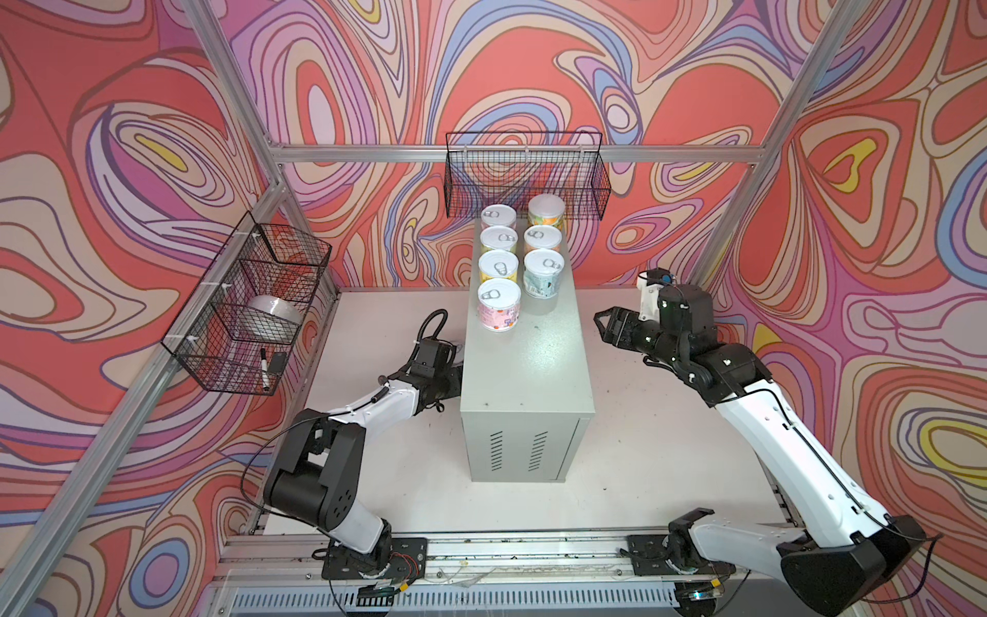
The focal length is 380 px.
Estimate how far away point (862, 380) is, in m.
0.691
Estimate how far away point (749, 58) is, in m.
0.798
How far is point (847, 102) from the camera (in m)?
0.727
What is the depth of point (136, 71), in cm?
58.2
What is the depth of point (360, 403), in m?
0.553
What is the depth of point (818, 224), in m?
0.792
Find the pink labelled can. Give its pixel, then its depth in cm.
(495, 214), 80.7 cm
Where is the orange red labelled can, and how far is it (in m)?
(538, 236), 0.762 m
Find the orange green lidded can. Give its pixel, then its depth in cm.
(548, 209), 78.3 cm
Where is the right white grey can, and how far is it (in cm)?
(499, 299), 65.3 cm
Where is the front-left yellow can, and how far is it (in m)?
(492, 264), 0.706 m
